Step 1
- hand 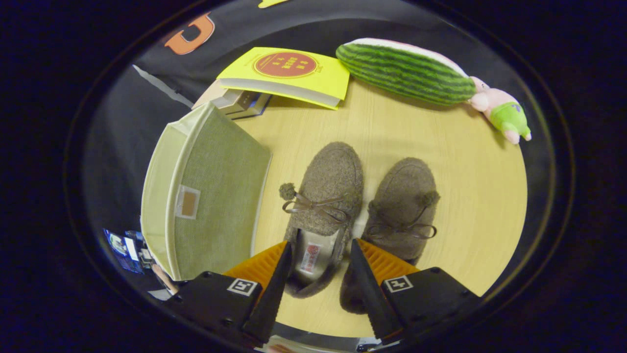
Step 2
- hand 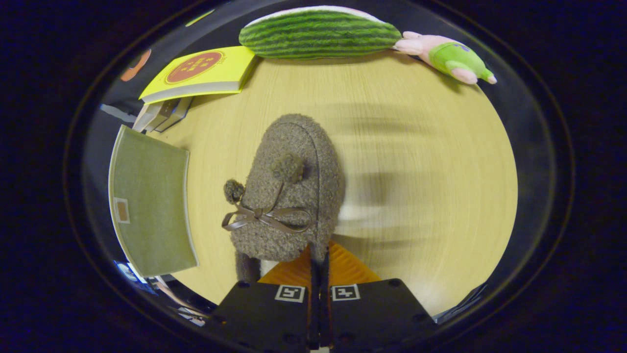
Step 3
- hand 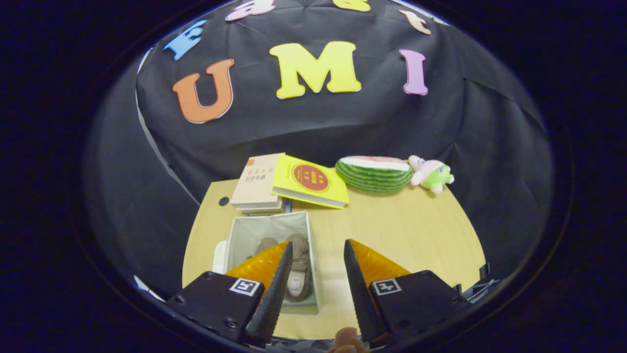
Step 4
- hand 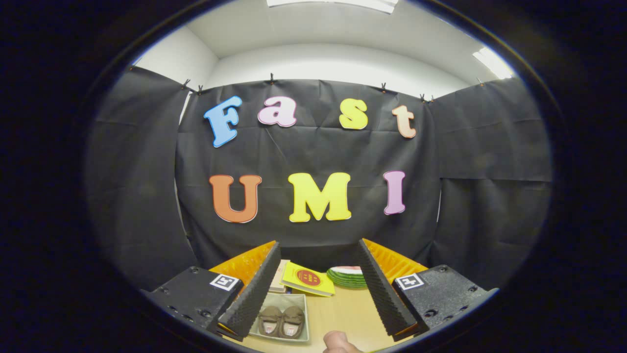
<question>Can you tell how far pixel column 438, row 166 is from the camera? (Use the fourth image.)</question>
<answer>0.980 m</answer>
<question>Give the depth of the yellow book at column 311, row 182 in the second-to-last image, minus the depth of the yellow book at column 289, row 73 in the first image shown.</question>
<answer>0.305 m</answer>
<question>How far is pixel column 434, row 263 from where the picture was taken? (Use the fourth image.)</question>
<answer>0.911 m</answer>
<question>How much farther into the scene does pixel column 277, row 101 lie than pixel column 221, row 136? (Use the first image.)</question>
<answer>0.182 m</answer>
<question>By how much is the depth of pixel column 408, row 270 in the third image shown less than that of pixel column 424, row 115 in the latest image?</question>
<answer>0.611 m</answer>
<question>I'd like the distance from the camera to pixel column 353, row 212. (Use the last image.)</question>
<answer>0.926 m</answer>
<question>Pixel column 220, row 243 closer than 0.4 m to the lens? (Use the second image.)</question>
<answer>Yes</answer>
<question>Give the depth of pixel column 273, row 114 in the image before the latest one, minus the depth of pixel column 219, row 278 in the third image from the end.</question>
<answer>0.408 m</answer>
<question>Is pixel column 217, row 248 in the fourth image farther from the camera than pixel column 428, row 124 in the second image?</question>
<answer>Yes</answer>
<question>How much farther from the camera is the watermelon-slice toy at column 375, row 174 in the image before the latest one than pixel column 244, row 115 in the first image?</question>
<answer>0.165 m</answer>
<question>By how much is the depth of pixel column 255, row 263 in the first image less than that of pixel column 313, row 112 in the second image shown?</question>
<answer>0.107 m</answer>
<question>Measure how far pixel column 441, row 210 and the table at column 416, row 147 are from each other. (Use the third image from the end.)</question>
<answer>0.098 m</answer>
